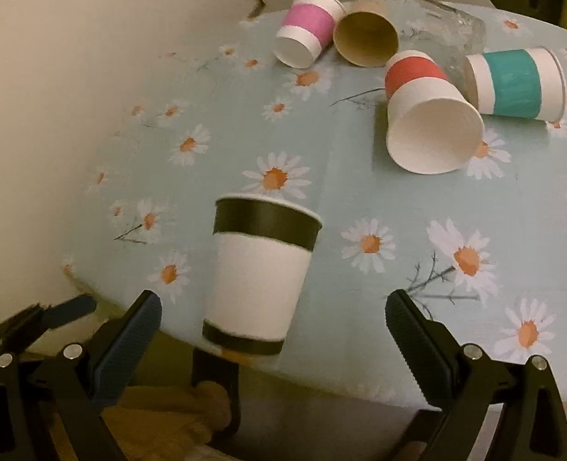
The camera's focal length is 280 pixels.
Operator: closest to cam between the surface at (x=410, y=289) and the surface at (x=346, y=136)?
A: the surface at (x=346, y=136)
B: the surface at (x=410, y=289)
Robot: B: the surface at (x=410, y=289)
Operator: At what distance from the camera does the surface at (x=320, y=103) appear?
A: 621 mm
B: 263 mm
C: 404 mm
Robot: B: 263 mm
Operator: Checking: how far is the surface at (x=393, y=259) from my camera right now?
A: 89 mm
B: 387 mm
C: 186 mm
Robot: C: 186 mm
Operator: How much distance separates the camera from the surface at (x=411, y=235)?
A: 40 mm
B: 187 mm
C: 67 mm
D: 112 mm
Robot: B: 187 mm
